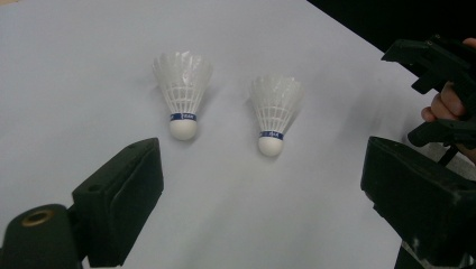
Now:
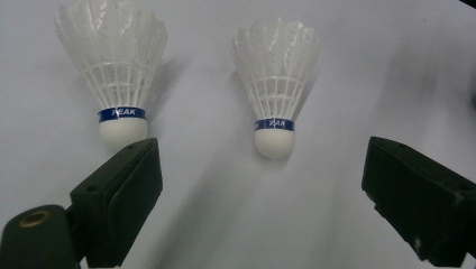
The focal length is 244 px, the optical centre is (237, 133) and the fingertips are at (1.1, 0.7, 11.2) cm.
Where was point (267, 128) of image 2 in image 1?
[267, 136]
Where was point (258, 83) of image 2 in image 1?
[265, 109]
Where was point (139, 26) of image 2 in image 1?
[202, 69]
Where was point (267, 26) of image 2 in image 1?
[274, 78]
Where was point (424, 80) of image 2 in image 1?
[374, 120]
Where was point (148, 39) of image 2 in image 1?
[205, 76]
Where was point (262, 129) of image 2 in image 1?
[263, 137]
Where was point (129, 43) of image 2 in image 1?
[195, 77]
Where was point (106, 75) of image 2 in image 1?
[179, 94]
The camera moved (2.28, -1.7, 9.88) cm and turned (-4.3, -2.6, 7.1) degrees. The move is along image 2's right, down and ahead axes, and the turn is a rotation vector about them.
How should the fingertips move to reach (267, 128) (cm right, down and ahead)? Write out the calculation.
Match in image 1: (267, 136)
Lens distortion: small
Corrected for the turn = (267, 136) rotated by (4.3, 2.6, -7.1) degrees = (277, 113)
Disparity in y = 113 - 128 = -15 px
Pixels from centre = 113 - 133 = -20 px
Depth = (focal length * move down - pixels from centre * move ahead) / disparity = (244 * (-1.7) - (-20) * 9.88) / (-15) = (-414.8 - (-197.6)) / (-15) = -217.2 / (-15) = 14.5 cm
Right of the camera = (x - centre x) * depth / focal length = (267 - 237) * 14.5 / 244 = 1.8 cm
Down from the camera = (y - centre y) * depth / focal length = (128 - 133) * 14.5 / 244 = -0.3 cm
Offset = (right, down, depth) - fingertips = (1.8, -0.3, 14.5) - (1.1, 0.7, 11.2) = (0.7, -1.0, 3.3) cm
If I closed now, would that point be between the fingertips? no
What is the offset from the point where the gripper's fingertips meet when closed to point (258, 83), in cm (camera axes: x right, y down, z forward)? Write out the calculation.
Match in image 1: (265, 109)
Lens distortion: small
Corrected for the turn = (265, 109) rotated by (4.3, 2.6, -7.1) degrees = (272, 86)
Disparity in x = 272 - 258 = 14 px
Pixels from centre = 272 - 237 = 35 px
Depth = (focal length * move right - pixels from centre * move ahead) / disparity = (244 * 2.28 - 35 * 9.88) / 14 = (556.32 - 345.8) / 14 = 210.52 / 14 = 15.0 cm
Right of the camera = (x - centre x) * depth / focal length = (258 - 237) * 15.0 / 244 = 1.3 cm
Down from the camera = (y - centre y) * depth / focal length = (83 - 133) * 15.0 / 244 = -3.1 cm
Offset = (right, down, depth) - fingertips = (1.3, -3.1, 15.0) - (1.1, 0.7, 11.2) = (0.2, -3.8, 3.8) cm
If I closed now, would that point be between the fingertips? no
